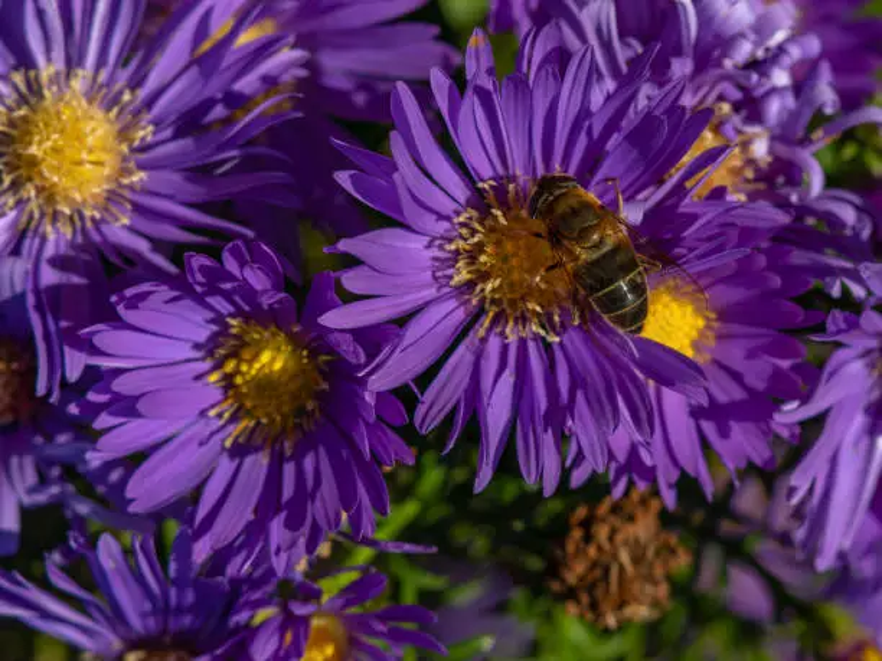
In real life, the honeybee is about 13 mm long.
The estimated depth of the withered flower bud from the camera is 132 mm.
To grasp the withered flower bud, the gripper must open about 11 mm.
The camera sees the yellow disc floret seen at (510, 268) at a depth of 127 mm.
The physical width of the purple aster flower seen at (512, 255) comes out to 34 mm.
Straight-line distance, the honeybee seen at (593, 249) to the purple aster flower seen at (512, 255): 9 mm.
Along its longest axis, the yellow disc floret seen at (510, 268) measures 13 mm.
